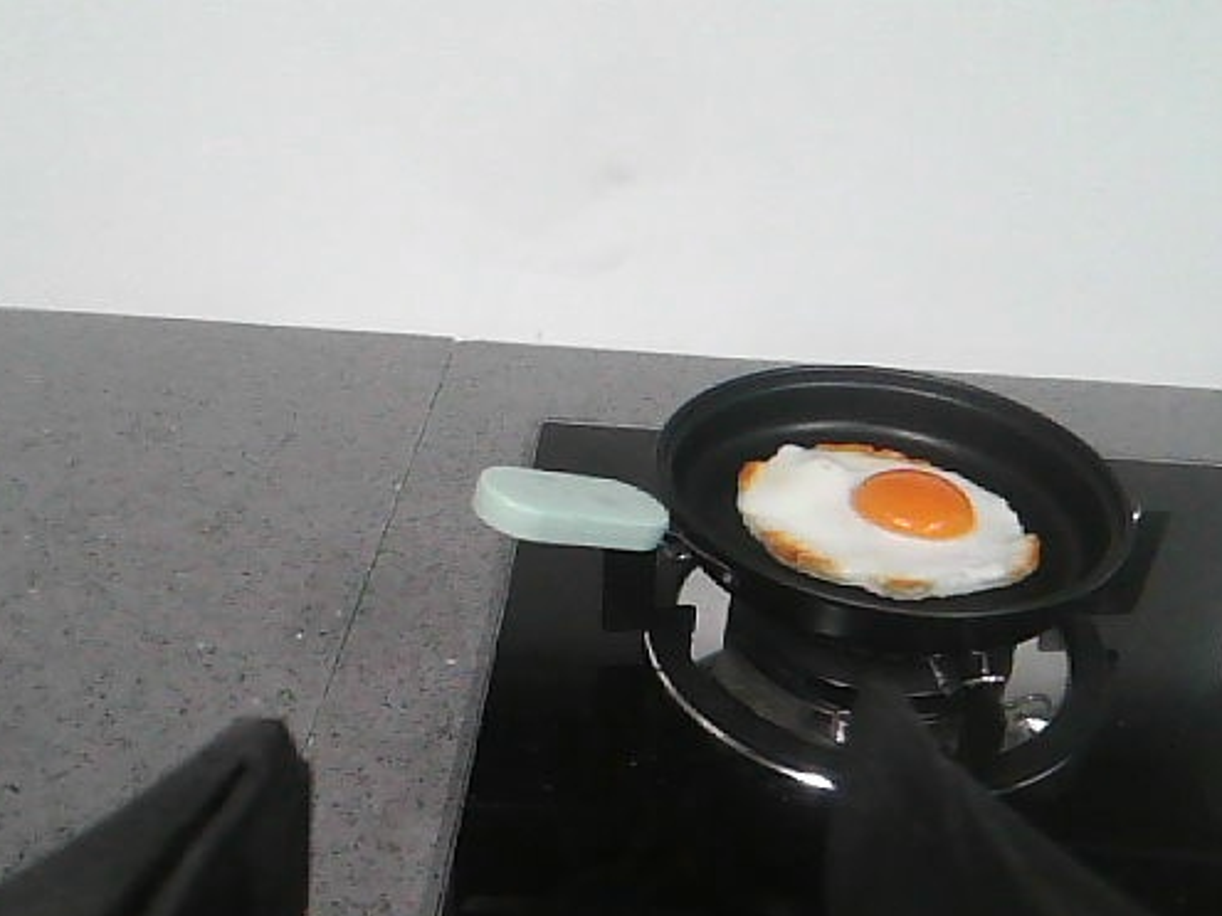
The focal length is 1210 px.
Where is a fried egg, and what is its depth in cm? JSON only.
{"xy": [852, 514], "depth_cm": 43.0}
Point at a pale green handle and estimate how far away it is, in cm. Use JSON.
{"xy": [534, 504], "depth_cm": 34.9}
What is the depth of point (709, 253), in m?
0.679
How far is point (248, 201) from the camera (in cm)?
67.8
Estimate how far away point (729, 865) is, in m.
0.391
